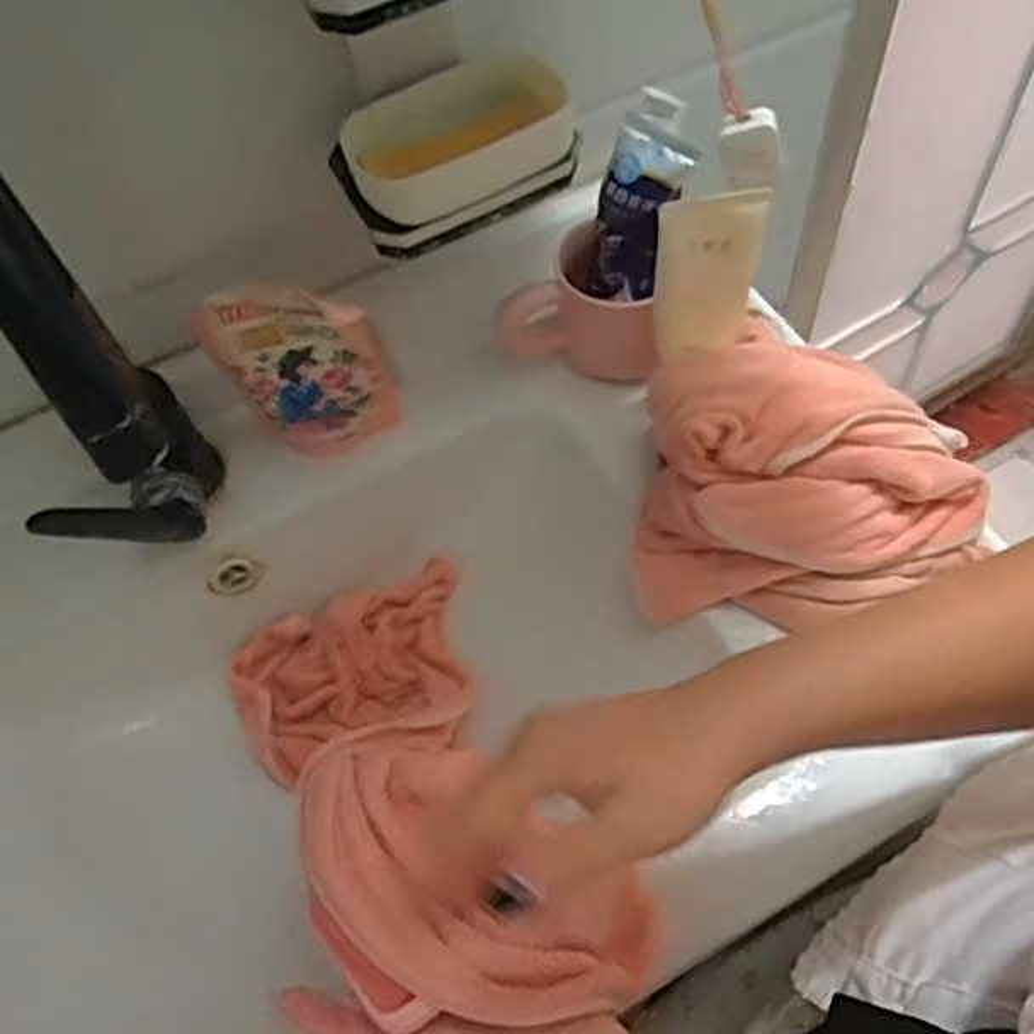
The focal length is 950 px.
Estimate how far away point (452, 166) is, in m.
0.52
